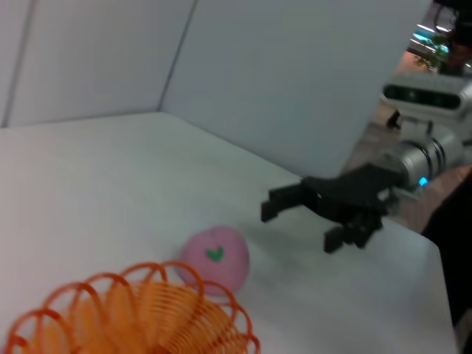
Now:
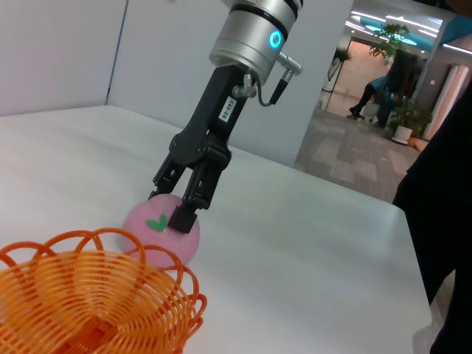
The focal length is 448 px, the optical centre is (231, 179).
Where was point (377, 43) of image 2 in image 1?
[424, 53]
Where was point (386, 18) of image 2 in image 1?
[435, 28]
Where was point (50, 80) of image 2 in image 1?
[111, 88]
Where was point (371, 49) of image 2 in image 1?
[415, 58]
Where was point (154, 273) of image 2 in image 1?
[210, 307]
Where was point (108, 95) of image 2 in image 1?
[162, 99]
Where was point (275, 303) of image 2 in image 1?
[312, 340]
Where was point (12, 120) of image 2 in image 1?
[75, 125]
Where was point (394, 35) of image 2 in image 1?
[440, 47]
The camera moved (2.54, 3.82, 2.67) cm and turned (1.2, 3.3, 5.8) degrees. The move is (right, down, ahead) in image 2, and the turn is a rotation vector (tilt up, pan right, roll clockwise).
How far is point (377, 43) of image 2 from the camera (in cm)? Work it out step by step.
In image 1: (424, 53)
Lens distortion: small
Corrected for the turn = (424, 53) rotated by (-1.2, -3.3, -5.8) degrees = (380, 49)
Disparity in y = 49 - 43 = 6 px, too small to triangulate
Depth by eye ≈ 375.8 cm
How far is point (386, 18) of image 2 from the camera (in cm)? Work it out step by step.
In image 1: (435, 28)
Lens distortion: small
Corrected for the turn = (435, 28) rotated by (-1.2, -3.3, -5.8) degrees = (388, 24)
Disparity in y = 24 - 18 = 6 px, too small to triangulate
Depth by eye ≈ 367.4 cm
